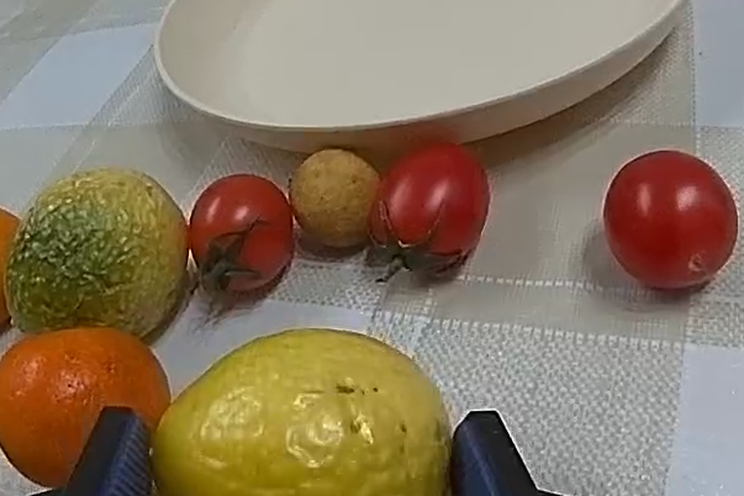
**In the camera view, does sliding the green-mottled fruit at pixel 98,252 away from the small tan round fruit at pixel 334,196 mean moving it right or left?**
Left

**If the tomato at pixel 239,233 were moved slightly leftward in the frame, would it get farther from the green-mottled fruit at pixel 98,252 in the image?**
No

